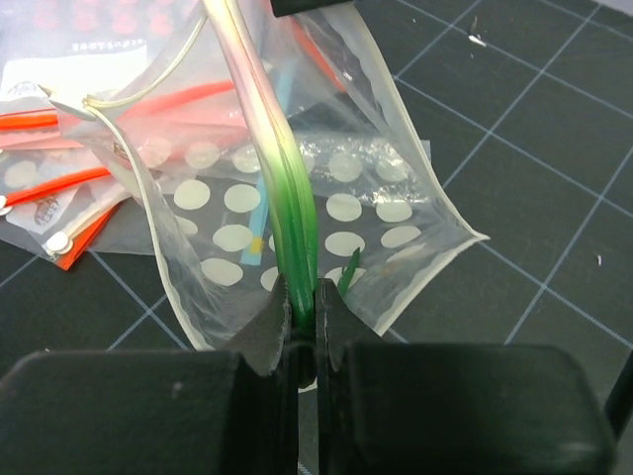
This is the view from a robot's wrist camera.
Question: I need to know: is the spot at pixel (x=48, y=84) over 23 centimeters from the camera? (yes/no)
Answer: yes

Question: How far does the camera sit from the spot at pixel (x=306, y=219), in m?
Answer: Approximately 0.136 meters.

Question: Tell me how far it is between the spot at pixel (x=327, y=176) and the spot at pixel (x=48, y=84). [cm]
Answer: ~29.1 centimeters

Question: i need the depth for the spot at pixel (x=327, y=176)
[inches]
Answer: I'd say 13.4 inches.

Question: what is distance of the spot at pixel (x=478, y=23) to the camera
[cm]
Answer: 42.3 centimeters.

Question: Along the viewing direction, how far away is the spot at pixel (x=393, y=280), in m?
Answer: Approximately 0.285 meters.

